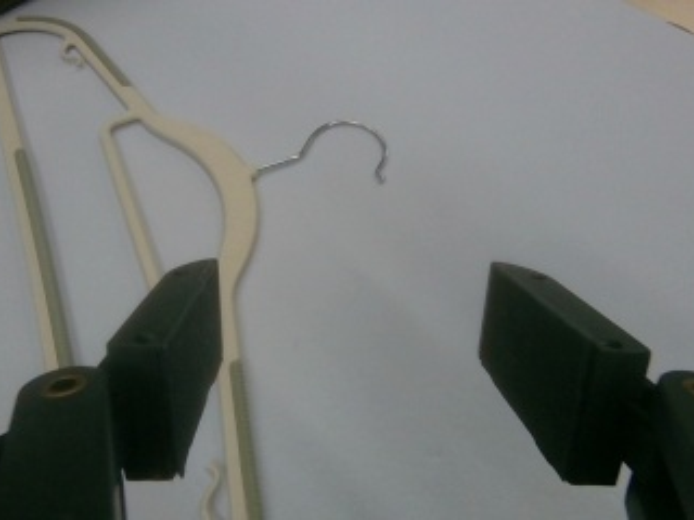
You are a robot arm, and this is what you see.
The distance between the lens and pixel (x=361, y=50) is 322 mm.
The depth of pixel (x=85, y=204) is 254 mm.
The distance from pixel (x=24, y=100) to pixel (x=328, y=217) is 219 mm.
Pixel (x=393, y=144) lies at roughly 284 mm from the camera.
